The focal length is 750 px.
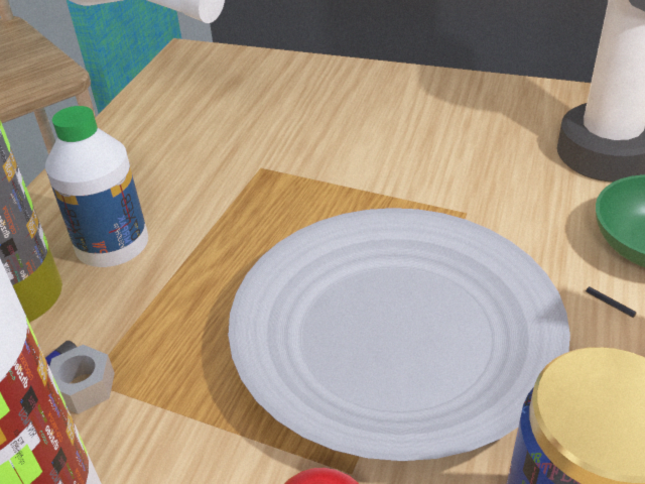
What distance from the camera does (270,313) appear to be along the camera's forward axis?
55.3 centimetres

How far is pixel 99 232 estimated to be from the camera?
23.44 inches

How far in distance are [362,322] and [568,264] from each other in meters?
0.176

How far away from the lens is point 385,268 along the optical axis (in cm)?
59.5

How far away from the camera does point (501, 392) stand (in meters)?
0.491

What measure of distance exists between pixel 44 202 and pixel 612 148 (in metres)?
0.509

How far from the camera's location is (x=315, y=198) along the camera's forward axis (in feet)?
2.214

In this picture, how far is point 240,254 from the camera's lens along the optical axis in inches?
24.51

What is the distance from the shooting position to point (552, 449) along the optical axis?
0.334 m

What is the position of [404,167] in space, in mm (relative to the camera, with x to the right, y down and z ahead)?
(77, -69, 703)

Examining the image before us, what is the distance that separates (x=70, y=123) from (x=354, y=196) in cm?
25.0

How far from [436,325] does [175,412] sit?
0.194 m

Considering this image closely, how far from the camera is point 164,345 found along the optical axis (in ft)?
1.811

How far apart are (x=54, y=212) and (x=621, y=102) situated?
0.504m

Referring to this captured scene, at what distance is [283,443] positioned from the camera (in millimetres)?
484

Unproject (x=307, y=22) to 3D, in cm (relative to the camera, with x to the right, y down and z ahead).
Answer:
(-1.9, -29.1, 99.7)

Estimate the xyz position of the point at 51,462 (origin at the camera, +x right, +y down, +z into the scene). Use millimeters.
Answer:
(-138, 112, 385)
